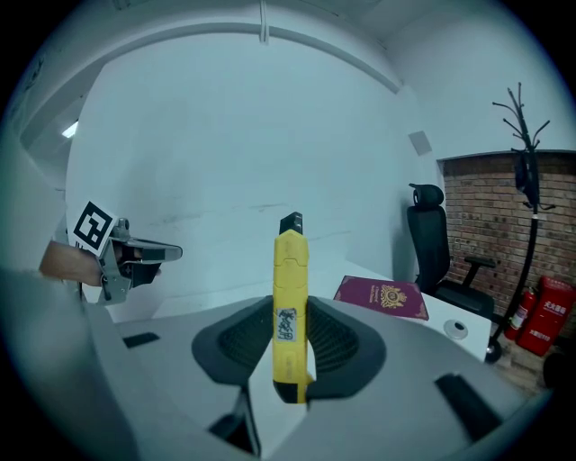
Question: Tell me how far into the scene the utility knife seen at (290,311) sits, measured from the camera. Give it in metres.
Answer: 0.099 metres

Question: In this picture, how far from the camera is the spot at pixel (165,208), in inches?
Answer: 14.6 inches

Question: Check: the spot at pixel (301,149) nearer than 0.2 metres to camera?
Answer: no

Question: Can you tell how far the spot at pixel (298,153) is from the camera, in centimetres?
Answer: 51.4 centimetres

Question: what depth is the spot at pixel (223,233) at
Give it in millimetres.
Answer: 451 millimetres

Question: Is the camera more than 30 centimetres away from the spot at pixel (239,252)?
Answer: yes

